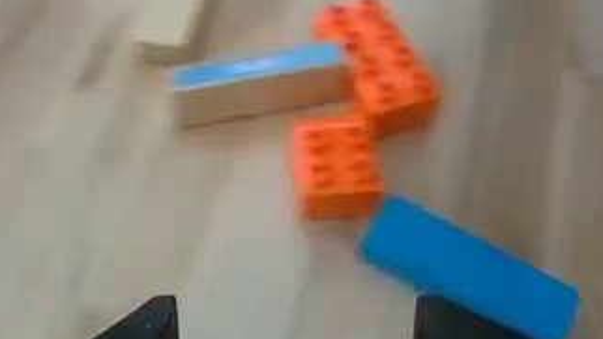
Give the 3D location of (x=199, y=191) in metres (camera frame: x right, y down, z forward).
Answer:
(-0.043, 0.010, 0.250)

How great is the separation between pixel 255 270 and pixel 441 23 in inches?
6.33

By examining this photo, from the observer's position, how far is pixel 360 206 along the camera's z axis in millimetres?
241

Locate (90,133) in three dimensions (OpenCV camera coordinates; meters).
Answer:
(-0.094, -0.016, 0.263)

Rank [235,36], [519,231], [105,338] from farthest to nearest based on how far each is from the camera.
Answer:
1. [235,36]
2. [519,231]
3. [105,338]

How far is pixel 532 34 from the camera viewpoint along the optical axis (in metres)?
0.311

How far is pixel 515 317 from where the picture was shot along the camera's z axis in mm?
214

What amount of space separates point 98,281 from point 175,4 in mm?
140

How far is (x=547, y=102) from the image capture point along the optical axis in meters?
0.288

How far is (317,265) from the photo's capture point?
0.772 feet

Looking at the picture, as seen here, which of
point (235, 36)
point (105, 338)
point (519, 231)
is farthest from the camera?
point (235, 36)

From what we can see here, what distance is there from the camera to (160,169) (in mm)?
255

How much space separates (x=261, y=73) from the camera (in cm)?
25.5

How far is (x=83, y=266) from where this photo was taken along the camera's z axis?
22.7cm

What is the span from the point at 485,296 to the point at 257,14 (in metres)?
0.176

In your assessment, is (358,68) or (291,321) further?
(358,68)

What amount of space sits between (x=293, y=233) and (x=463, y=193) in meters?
0.073

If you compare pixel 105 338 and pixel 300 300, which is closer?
pixel 105 338

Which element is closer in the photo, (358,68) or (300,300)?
(300,300)

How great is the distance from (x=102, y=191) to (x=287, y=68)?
93mm

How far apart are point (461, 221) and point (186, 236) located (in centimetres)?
11.1

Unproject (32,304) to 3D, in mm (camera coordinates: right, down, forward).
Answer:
(-102, 51, 217)

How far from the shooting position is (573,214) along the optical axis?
256mm
